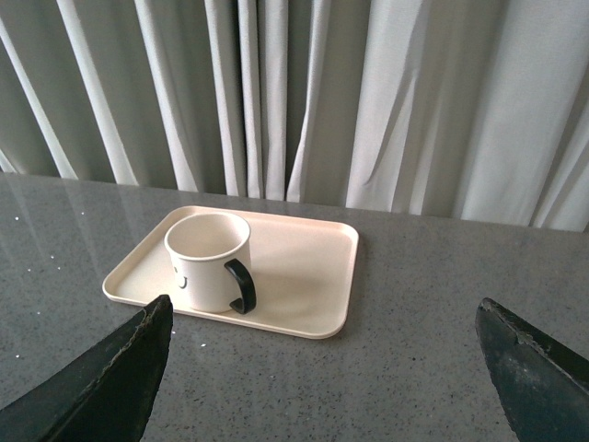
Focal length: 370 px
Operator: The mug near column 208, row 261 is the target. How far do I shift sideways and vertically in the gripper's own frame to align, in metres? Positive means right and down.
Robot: (-0.098, 0.151)
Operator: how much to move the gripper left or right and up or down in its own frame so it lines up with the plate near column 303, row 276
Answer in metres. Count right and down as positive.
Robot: (0.002, 0.246)
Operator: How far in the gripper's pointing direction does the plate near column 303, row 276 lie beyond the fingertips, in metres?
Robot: 0.328
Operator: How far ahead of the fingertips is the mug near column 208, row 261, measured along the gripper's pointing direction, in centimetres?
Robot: 23.3
